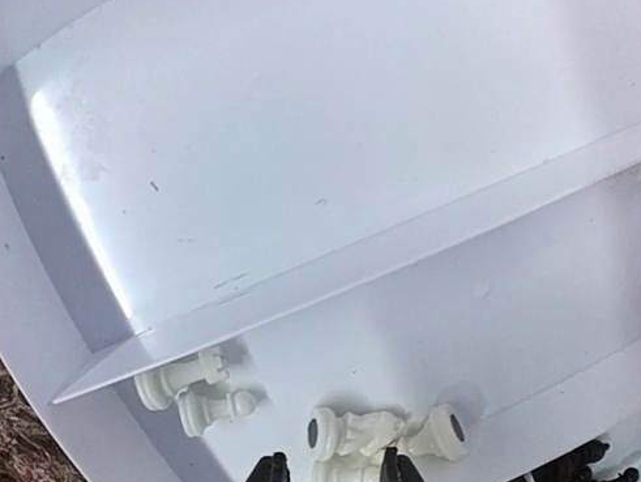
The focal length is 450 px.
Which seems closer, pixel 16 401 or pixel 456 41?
pixel 456 41

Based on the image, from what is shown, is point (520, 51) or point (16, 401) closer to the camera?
point (520, 51)

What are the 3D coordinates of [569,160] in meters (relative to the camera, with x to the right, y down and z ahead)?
(0.073, -0.024, 0.117)

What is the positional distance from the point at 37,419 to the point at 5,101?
122 mm

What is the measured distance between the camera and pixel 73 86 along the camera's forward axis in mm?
116

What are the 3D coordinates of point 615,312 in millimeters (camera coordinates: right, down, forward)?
(106, 26, 136)

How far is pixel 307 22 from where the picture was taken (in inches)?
4.48

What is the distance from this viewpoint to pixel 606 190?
4.93 inches

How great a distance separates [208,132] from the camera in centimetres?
12.1

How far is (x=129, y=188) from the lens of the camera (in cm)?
12.4

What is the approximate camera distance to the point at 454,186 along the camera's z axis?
0.125 meters

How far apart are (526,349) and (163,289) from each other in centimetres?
12.1

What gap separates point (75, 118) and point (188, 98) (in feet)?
0.122

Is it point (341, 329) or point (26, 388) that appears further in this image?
point (341, 329)

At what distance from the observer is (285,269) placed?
0.131 m

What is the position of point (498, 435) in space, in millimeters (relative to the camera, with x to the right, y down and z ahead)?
(60, 66, 134)

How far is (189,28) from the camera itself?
0.113 meters

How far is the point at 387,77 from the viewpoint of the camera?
0.118 m

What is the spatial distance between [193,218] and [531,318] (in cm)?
11.2

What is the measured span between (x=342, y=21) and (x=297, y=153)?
0.130ft

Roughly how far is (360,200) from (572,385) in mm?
102
